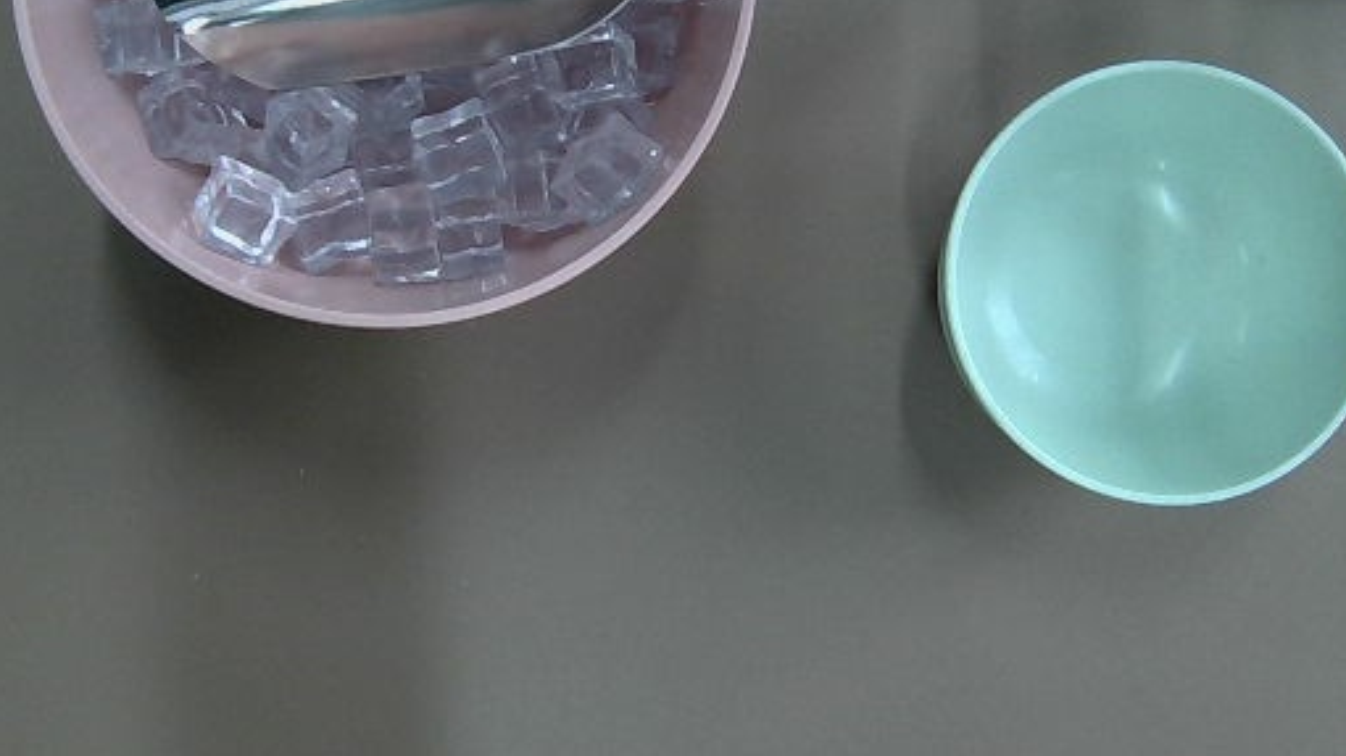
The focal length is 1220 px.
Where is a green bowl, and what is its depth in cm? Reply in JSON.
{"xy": [1162, 283], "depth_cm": 41.4}
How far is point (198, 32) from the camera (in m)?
0.336
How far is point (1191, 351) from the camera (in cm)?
41.0
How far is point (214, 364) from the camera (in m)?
0.412
